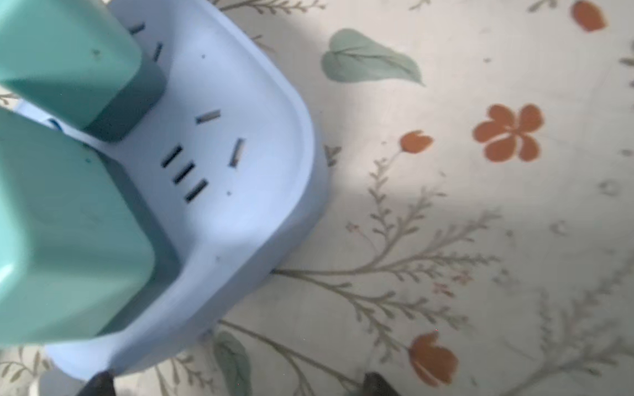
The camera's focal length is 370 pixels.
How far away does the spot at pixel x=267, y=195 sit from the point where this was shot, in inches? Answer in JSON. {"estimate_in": 3.5}
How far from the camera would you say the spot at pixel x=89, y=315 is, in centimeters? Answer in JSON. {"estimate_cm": 6.7}
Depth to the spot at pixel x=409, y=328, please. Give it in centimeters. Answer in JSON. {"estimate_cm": 10.8}
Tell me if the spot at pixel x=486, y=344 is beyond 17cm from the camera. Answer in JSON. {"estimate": false}
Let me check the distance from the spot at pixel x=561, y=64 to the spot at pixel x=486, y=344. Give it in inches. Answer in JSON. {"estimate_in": 2.9}
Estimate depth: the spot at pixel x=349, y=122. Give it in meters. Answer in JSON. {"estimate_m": 0.122}
